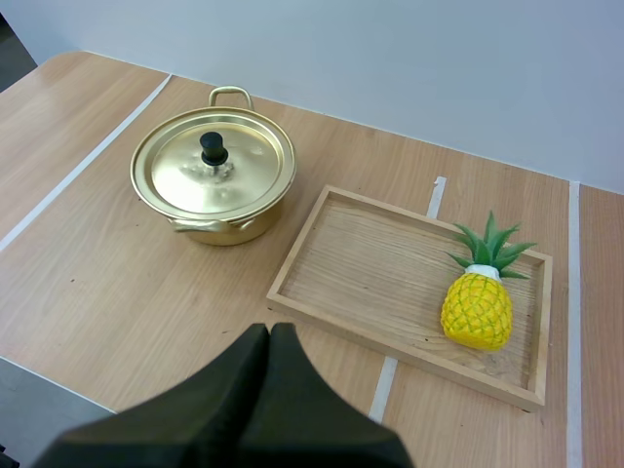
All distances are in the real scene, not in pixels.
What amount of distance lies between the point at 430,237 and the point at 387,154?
0.146m

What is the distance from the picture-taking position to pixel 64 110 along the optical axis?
0.562 metres

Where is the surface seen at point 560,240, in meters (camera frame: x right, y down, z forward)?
(0.287, 0.004, 0.441)

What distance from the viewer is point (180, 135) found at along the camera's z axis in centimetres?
43.0

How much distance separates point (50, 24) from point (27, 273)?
47.5 centimetres

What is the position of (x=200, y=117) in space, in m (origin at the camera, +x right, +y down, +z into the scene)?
(-0.133, -0.138, 0.438)

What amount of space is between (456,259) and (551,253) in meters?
0.141

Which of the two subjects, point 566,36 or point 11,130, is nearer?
point 566,36

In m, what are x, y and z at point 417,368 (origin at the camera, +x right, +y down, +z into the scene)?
(0.097, 0.124, 0.357)

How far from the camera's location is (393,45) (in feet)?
1.457

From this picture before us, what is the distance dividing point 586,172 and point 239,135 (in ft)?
1.424

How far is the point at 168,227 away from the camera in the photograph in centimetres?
44.6

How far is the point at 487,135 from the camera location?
0.489 metres

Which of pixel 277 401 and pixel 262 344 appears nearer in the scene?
pixel 277 401

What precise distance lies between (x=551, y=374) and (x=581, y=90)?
301 millimetres

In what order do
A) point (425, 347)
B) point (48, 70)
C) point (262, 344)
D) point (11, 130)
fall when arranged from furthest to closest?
point (48, 70) > point (11, 130) > point (425, 347) > point (262, 344)

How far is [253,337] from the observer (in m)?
0.103

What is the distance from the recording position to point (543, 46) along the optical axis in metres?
0.387

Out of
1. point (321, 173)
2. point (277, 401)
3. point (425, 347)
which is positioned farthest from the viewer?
point (321, 173)

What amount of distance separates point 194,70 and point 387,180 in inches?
13.97

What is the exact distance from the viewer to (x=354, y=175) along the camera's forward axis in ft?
1.627

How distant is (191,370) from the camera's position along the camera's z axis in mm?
354

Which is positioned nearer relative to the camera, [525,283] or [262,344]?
[262,344]
